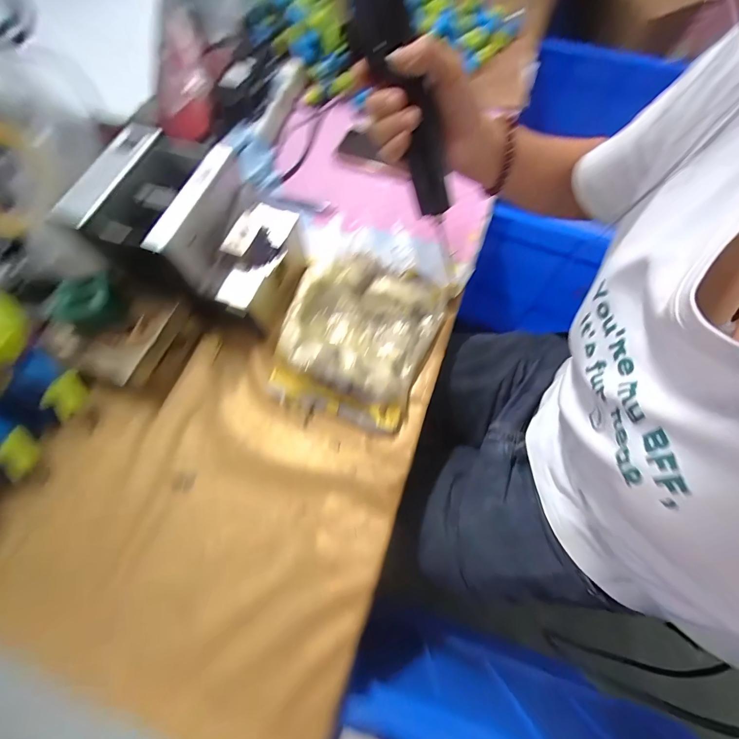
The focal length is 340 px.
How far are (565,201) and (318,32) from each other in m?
0.582

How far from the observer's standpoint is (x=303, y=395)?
373mm

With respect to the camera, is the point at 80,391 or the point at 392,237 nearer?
the point at 80,391

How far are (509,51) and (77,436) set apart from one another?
3.183ft

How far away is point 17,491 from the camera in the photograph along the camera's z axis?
357 mm

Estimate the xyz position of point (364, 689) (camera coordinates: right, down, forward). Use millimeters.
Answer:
(-5, 324, 347)

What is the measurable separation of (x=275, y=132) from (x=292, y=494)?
22.53 inches

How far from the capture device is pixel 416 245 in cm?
47.5

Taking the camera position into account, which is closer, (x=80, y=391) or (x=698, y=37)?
(x=80, y=391)

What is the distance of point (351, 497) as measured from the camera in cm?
35.2

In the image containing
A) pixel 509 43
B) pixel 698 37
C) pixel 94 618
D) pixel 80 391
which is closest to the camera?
pixel 94 618

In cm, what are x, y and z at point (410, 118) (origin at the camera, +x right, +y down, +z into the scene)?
(3.1, -19.4, 26.4)

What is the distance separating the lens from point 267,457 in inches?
14.45

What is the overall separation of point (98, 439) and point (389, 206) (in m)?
0.480

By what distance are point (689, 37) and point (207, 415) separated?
1.741m

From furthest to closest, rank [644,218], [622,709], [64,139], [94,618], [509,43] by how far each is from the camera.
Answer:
[509,43] > [622,709] > [64,139] > [94,618] > [644,218]

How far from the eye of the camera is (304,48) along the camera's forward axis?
64.1 centimetres

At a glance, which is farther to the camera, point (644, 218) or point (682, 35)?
point (682, 35)

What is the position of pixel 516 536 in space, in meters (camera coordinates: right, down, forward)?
(0.163, 0.185, 0.378)

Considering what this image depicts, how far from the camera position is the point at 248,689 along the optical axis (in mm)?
292

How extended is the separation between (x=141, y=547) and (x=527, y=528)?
0.397 m

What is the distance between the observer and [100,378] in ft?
1.212

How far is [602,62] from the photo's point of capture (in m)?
0.689
